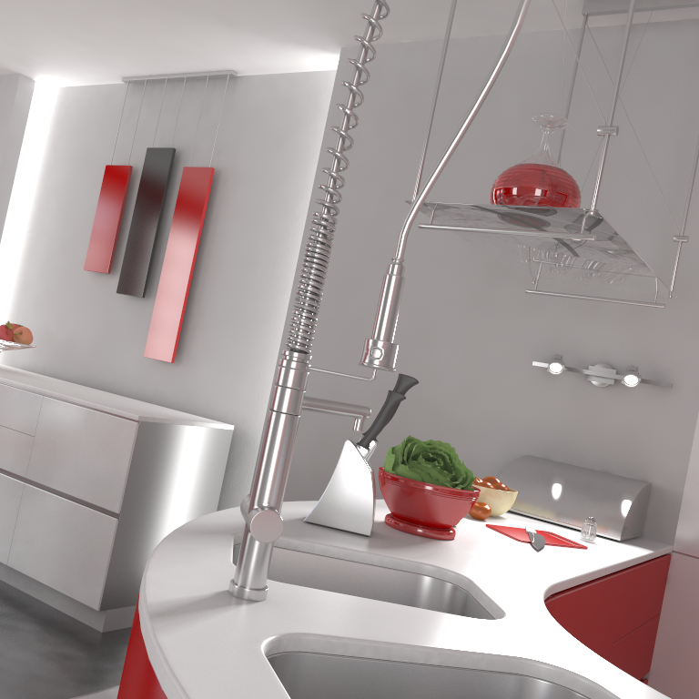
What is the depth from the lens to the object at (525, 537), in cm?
206.4
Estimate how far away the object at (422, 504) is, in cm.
179.7
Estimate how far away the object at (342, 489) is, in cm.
163.7
